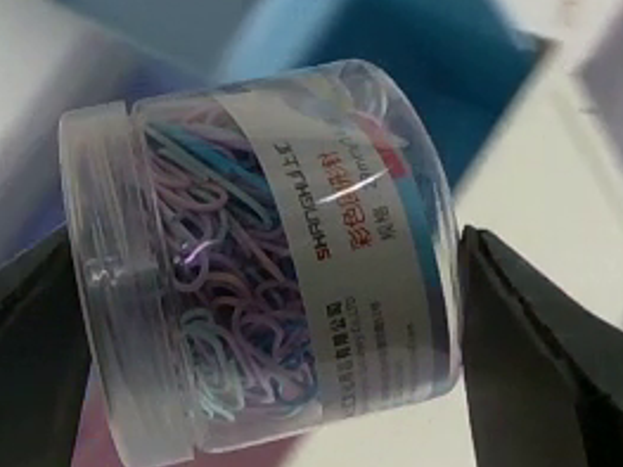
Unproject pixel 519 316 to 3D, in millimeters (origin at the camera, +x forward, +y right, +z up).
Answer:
(110, 24, -9)

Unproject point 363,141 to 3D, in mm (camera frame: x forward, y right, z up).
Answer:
(136, 8, 14)

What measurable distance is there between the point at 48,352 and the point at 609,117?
22.47 inches

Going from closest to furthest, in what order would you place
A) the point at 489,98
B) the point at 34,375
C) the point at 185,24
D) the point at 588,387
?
the point at 588,387
the point at 34,375
the point at 185,24
the point at 489,98

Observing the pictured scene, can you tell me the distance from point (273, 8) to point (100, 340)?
0.334 ft

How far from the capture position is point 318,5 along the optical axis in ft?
1.029

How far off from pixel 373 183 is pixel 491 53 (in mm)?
174

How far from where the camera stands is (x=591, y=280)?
1.199 ft

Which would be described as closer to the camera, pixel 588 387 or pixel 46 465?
pixel 588 387

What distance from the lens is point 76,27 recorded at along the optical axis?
343 mm

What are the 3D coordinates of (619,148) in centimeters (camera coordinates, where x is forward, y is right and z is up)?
(62.0, 20.7, 5.8)

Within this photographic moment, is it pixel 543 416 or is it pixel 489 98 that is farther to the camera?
pixel 489 98

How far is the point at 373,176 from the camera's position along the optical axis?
132 mm

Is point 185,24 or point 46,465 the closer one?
point 46,465

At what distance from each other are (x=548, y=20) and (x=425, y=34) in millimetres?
284

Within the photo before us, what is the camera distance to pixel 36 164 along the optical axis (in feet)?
1.169

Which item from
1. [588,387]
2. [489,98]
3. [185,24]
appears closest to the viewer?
[588,387]

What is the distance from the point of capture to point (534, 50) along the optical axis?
0.917ft

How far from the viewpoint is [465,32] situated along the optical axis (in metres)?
0.292

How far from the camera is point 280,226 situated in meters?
0.127

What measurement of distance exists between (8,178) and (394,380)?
0.826 feet

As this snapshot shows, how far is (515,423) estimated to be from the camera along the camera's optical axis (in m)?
0.114

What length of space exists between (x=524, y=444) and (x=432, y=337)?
2.8 centimetres
